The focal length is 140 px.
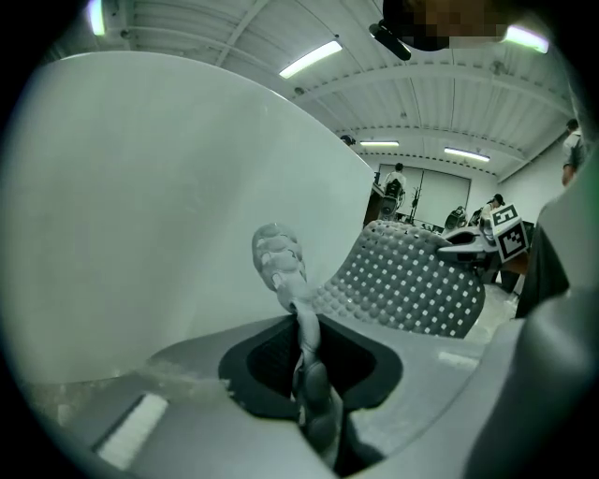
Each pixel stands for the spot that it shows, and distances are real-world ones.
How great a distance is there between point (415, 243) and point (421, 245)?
0.052ft

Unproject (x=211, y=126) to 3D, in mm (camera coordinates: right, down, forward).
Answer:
(-136, -173, 152)

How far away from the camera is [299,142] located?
26.9cm

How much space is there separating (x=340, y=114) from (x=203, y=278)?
4378 mm

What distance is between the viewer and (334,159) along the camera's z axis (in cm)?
36.3

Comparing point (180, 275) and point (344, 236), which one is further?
point (344, 236)

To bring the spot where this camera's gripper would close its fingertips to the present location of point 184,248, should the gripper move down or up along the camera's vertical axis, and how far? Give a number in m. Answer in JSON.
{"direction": "up", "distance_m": 0.044}

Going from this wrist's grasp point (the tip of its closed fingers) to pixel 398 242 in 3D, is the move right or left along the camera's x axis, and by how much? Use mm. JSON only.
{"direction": "right", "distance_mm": 224}

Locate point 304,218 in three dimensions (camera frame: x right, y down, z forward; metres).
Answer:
(0.006, -0.063, 0.362)

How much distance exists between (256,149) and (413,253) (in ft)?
1.28

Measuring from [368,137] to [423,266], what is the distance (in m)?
4.70

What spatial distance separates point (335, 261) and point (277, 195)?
0.38m

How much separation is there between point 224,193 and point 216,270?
0.14 metres

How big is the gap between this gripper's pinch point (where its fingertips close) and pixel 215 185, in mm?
219

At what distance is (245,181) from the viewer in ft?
0.74

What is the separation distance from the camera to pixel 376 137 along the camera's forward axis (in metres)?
3.18

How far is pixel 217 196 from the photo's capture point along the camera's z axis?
0.658ft

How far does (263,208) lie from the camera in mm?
269

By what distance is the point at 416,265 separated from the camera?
0.26 m

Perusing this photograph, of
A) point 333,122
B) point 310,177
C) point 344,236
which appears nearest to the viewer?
point 310,177

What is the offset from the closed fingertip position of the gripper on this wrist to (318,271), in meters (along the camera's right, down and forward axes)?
(0.051, 0.052, 0.390)

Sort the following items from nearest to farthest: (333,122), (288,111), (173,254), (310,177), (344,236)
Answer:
(173,254)
(288,111)
(310,177)
(344,236)
(333,122)

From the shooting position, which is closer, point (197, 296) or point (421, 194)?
point (197, 296)

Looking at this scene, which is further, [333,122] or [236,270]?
[333,122]

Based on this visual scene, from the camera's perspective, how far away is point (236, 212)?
233 millimetres

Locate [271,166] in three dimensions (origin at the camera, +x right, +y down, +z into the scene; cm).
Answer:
(-5.9, -14.6, 24.9)

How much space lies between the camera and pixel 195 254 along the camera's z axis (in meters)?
0.20
